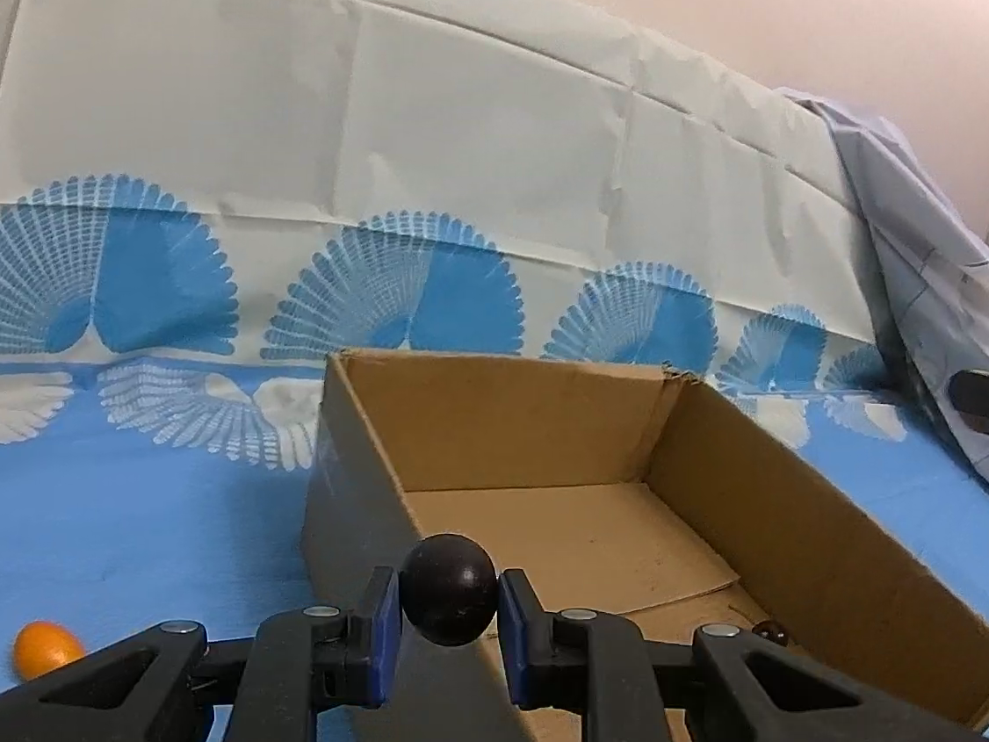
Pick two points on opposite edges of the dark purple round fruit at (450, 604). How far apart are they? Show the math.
True size ≈ 2.5 cm
Edge pixels: (444, 534), (455, 645)
Apparent size = √((455 - 444)² + (645 - 534)²) = 112 px
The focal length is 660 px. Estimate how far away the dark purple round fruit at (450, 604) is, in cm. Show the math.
Depth = focal length × true size / apparent size = 660 × 2.5 / 112 = 14.7 cm
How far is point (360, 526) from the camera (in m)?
0.30
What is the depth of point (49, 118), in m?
0.42
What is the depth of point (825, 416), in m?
0.85
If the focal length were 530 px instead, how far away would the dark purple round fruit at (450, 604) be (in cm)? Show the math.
Depth = focal length × true size / apparent size = 530 × 2.5 / 112 = 11.8 cm
